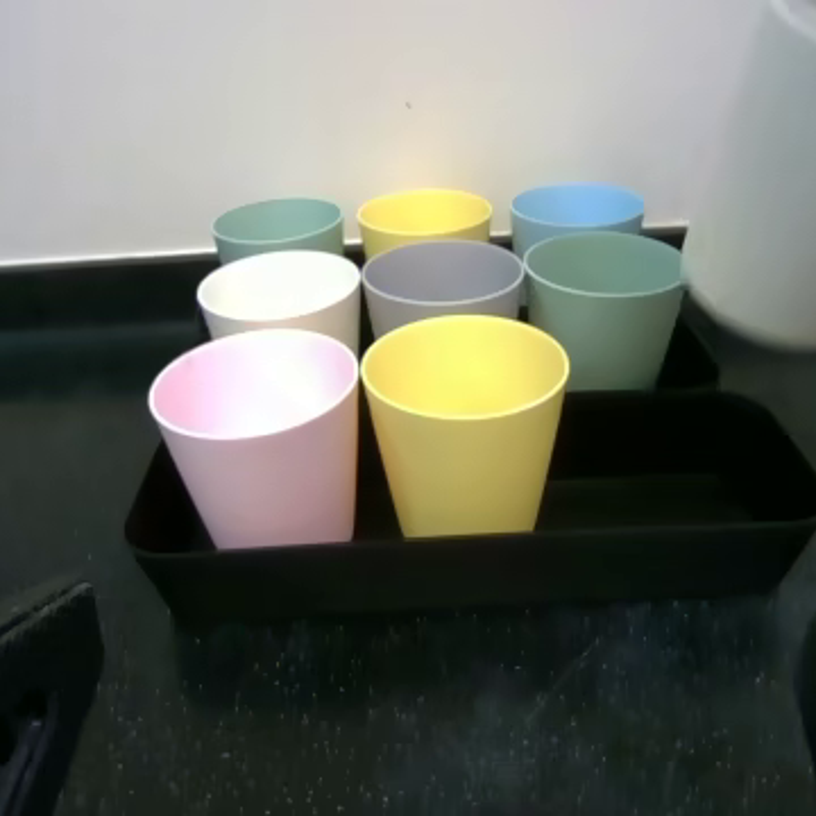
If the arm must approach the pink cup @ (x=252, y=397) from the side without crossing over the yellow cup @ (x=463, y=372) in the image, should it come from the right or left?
left
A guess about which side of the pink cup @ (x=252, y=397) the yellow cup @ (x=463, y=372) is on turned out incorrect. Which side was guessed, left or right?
left
